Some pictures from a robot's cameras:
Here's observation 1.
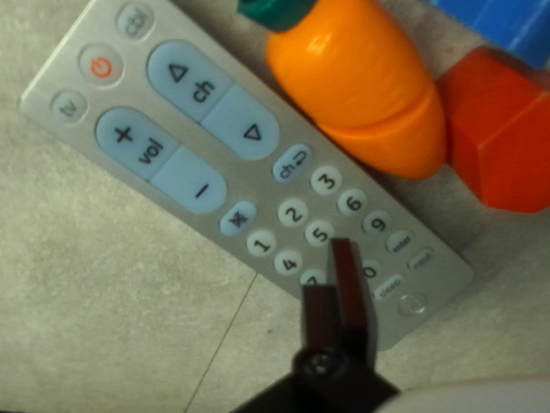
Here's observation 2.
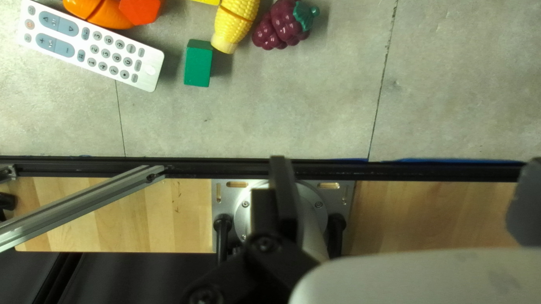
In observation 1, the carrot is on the right.
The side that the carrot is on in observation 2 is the left.
